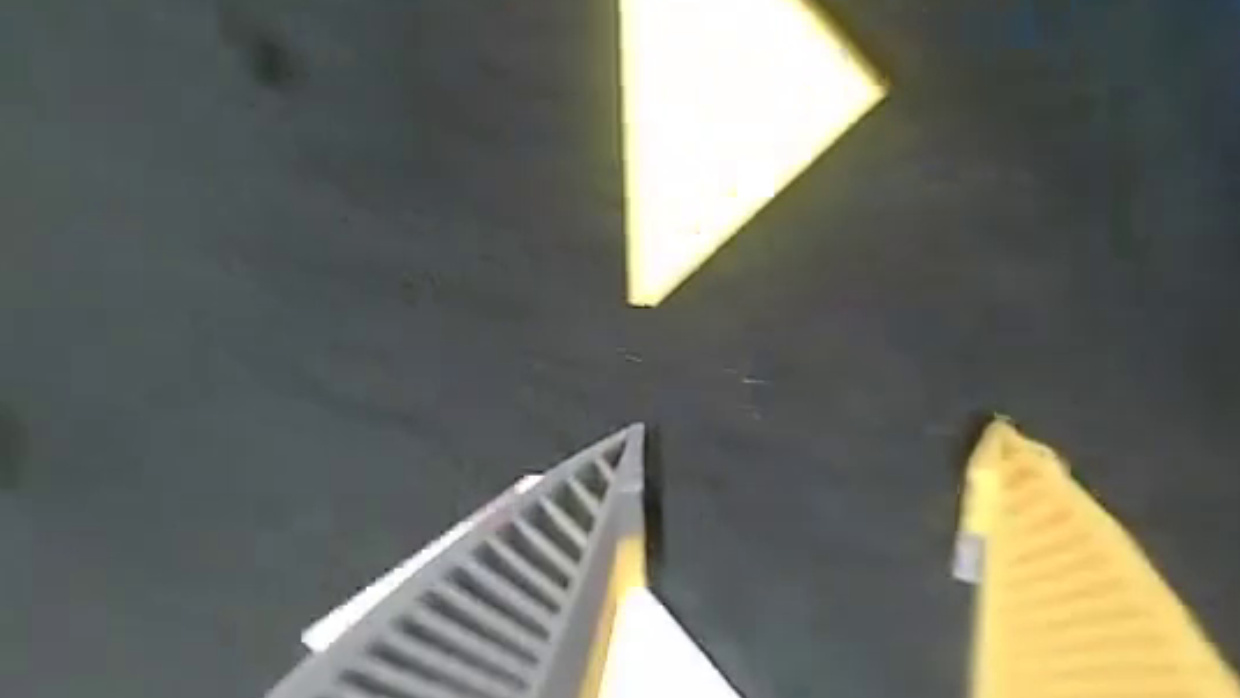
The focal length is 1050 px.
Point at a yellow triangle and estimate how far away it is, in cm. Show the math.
Position in the image: (745, 86)
Endpoints: (623, 63), (859, 55)
Size in the image = √((859 - 623)² + (63 - 55)²) = 236 px
True size ≈ 5.0 cm
Depth = focal length × true size / size in the image = 1050 × 5.0 / 236 = 22.2 cm
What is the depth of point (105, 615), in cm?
32.4
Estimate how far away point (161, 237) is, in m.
0.268
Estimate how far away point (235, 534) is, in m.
0.297
